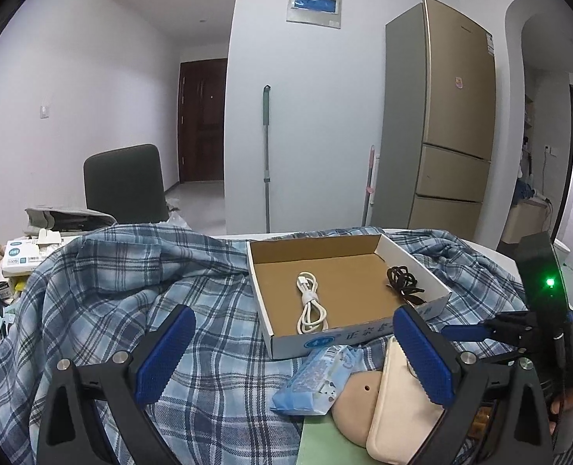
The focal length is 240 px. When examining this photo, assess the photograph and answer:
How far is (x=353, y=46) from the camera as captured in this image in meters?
1.08

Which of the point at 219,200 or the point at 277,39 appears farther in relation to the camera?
the point at 219,200

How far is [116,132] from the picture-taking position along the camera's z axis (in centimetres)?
180.9

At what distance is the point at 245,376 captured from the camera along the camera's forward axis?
18.0cm

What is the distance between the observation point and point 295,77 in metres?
1.16

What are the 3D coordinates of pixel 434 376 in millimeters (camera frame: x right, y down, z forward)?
(51, 50, 60)

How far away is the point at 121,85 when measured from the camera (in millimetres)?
1677

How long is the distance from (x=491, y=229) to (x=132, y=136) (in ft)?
11.43

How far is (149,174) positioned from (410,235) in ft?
3.14

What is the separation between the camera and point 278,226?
1.51m

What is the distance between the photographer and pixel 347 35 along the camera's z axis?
104.9 centimetres

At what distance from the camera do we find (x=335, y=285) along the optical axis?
0.33m

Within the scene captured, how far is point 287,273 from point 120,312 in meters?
0.24

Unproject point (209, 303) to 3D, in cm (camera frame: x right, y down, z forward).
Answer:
(-9.9, 9.0, 28.5)

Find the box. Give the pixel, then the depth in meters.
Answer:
(411, 263), 0.334 meters

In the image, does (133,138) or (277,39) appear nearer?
(277,39)

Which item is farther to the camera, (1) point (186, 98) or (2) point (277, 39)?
(1) point (186, 98)

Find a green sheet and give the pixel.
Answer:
(330, 453)

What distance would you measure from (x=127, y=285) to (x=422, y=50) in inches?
52.76
